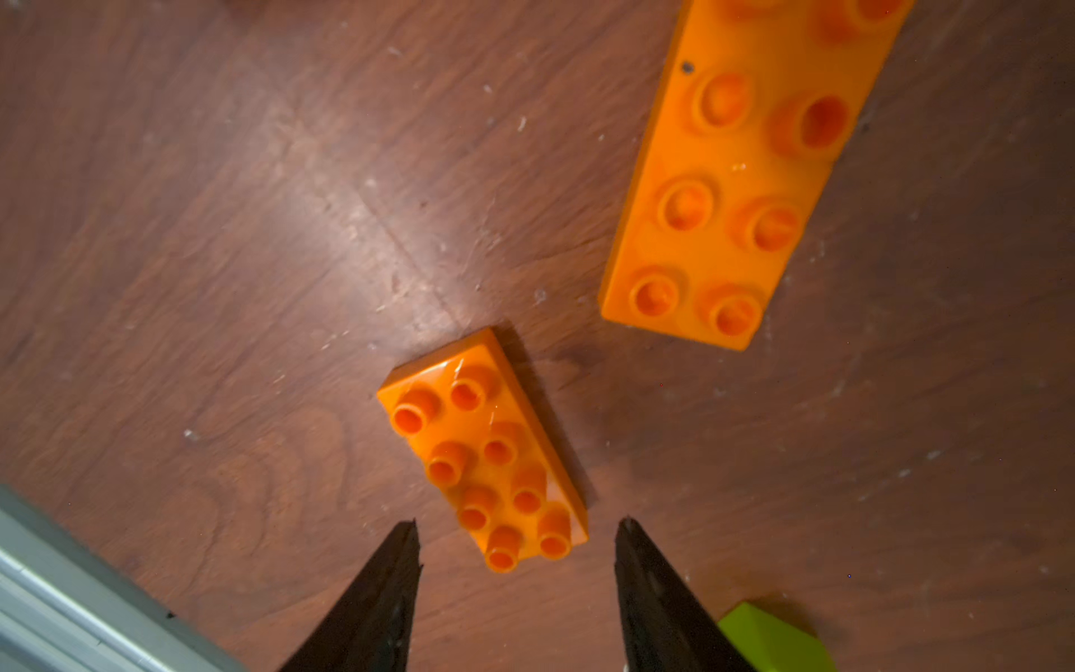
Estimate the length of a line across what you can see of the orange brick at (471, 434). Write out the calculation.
Real size ≈ 6.2 cm
Opposite edges: (429, 355), (536, 556)
Size in pixels = sqrt((536 - 429)^2 + (556 - 355)^2) = 228 px
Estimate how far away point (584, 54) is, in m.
0.070
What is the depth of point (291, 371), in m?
0.105
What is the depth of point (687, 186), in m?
0.065
